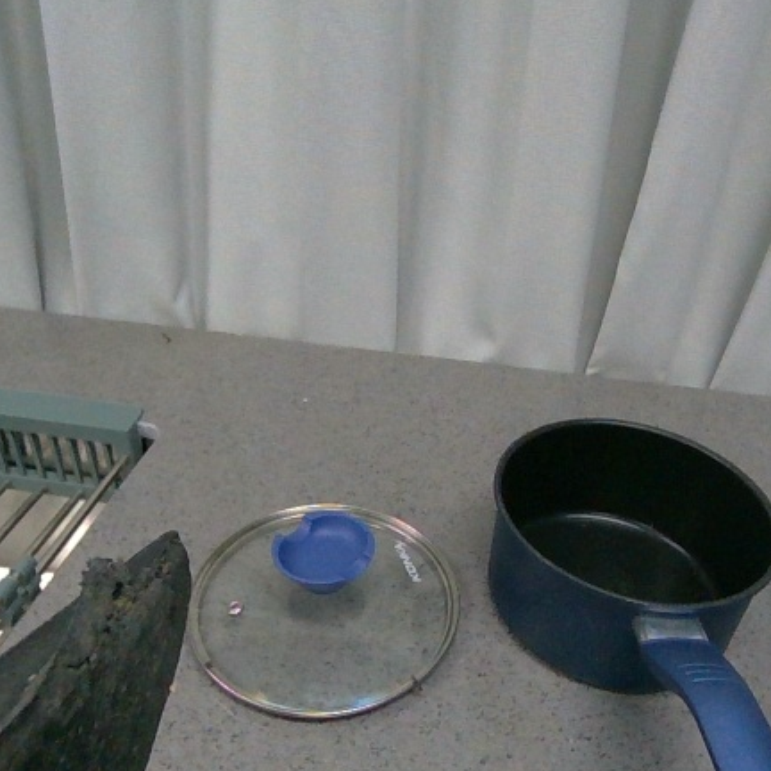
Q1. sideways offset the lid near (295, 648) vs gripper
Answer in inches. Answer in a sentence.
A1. Relative to the jaws, the side-to-side position of the lid near (295, 648) is 3.1 inches to the left.

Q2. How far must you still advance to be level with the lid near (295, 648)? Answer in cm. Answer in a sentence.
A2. Looking down the gripper's axis, the fingertips are behind the lid near (295, 648) by 22.1 centimeters.

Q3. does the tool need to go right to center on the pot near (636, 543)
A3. yes

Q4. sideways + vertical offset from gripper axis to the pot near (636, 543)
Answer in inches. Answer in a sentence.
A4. The in-plane displacement from the gripper axis to the pot near (636, 543) amounts to 5.9 inches to the right and 10.2 inches down.

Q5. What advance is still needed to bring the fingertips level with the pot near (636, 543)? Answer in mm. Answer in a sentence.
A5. Ignoring sideways offset, the pot near (636, 543) is ahead of the fingertips along the tool axis by 320 millimeters.

